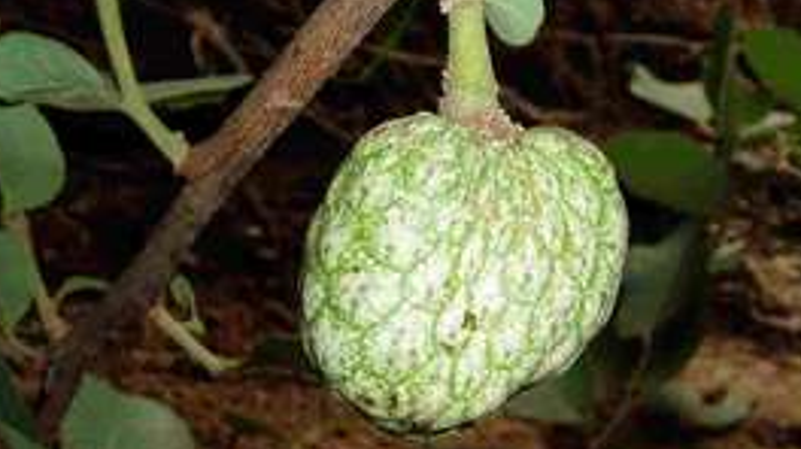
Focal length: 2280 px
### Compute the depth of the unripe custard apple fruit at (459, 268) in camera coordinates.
Somewhere near 42.0 cm.

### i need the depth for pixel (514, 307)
About 42.1 cm from the camera.

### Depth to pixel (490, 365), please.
42.5 cm from the camera.

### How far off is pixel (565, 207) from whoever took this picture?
Roughly 43.1 cm from the viewpoint.

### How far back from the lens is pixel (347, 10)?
Close to 43.3 cm.

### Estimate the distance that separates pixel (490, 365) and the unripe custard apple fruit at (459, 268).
Approximately 2.0 cm.

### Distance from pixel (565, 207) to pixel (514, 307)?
Approximately 2.3 cm.

